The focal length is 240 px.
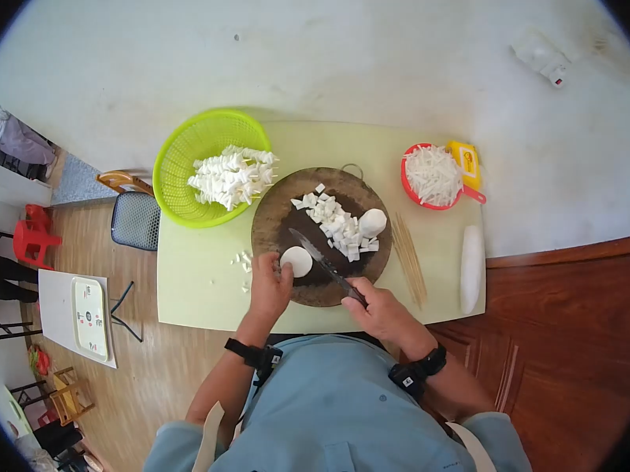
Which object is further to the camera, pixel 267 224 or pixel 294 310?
pixel 294 310

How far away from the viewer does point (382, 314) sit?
339 millimetres

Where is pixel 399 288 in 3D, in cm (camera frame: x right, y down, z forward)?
(22.2, 14.0, 60.6)

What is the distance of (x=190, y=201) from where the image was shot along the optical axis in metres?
0.576

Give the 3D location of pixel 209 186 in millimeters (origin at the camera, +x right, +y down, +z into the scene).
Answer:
(-238, -111, 506)

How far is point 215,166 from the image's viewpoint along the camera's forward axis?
1.665 ft

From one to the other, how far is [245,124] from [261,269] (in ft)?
1.237

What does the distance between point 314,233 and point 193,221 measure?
0.285 m

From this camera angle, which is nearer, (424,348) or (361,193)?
(424,348)

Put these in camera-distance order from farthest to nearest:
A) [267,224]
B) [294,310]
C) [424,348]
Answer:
[294,310]
[267,224]
[424,348]

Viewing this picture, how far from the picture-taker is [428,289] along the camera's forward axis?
60.0 centimetres

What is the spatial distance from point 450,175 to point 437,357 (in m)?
0.414

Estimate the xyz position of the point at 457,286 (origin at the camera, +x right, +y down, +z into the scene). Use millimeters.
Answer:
(401, 144, 587)

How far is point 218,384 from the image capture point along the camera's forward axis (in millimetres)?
309

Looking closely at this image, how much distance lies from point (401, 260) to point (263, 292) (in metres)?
0.376

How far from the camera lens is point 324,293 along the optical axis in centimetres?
54.9

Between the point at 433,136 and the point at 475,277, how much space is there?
0.436 m

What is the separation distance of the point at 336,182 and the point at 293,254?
227mm

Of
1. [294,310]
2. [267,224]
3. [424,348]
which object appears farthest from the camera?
[294,310]

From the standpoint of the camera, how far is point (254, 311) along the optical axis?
1.313ft

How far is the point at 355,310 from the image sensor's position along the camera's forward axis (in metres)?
0.365

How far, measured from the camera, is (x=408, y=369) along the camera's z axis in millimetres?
316
